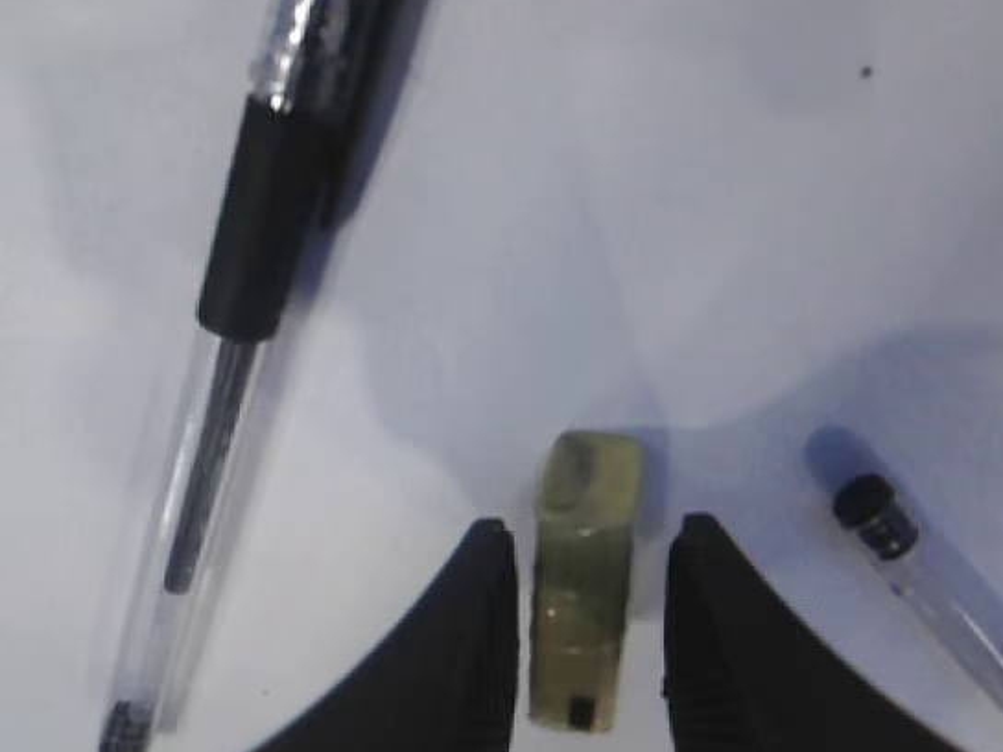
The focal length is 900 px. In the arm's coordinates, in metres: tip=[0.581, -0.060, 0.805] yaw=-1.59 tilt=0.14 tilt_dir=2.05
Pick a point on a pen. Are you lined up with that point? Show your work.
Pen: pixel (932, 577)
Where the gripper would land: (585, 544)
Error right in the image ≈ 0.047 m
Error up in the image ≈ -0.007 m
Image right, in the arm's axes = (cos(yaw), sin(yaw)) = (cos(-1.59), sin(-1.59)) = (-0.019, -1.000)
Image up, in the arm's axes = (-sin(yaw), cos(yaw)) = (1.000, -0.019)
Move = error right × image right + error up × image up = 0.047 × (-0.019, -1.000) + (-0.007) × (1.000, -0.019) = (-0.008, -0.047) m
Goal = tip + move = (0.581, -0.060) + (-0.008, -0.047) = (0.573, -0.107) m
Distance to move = √((-0.008)² + (-0.047)²) = 0.048 m
Lined up (within 0.02 m)? 0.048 ≥ 0.02, so no
